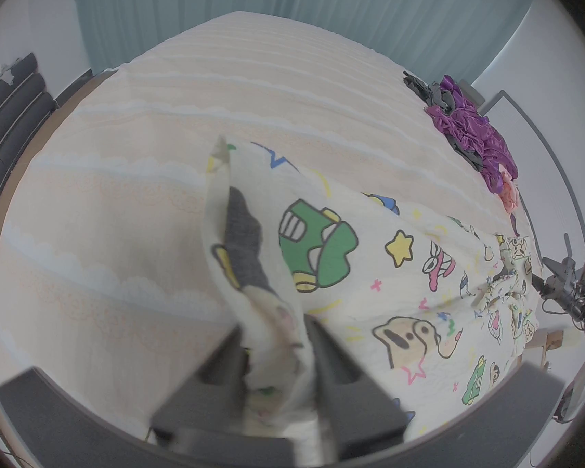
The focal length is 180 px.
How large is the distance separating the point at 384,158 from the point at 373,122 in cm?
6.9

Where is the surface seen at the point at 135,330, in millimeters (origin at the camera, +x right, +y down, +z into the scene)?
(-75, 48, 61)

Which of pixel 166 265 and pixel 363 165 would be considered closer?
pixel 166 265

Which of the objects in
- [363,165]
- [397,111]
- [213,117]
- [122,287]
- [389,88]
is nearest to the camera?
[122,287]

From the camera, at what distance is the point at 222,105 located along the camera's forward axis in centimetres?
13.5

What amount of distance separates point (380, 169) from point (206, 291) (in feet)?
0.577

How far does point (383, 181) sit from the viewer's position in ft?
0.501

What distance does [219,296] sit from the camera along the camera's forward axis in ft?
0.266

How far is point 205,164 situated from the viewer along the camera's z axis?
10.8 cm

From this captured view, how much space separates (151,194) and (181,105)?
4.03 inches

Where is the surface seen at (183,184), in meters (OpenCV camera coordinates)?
(-0.069, -0.031, 0.098)

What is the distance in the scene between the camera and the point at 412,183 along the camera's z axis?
168 mm

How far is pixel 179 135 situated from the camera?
110mm

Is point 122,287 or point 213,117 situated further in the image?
point 213,117

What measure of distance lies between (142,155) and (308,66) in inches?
11.59

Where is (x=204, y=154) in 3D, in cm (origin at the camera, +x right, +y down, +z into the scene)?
(-6.2, -5.6, 11.0)

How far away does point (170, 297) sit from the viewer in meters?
0.074

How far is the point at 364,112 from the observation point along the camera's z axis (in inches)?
7.95

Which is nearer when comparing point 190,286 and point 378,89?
point 190,286

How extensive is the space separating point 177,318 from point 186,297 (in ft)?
0.038

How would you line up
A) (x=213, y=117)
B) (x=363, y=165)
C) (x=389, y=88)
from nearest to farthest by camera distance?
(x=213, y=117) → (x=363, y=165) → (x=389, y=88)

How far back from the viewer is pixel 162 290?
0.241 ft

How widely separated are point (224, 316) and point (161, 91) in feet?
0.732
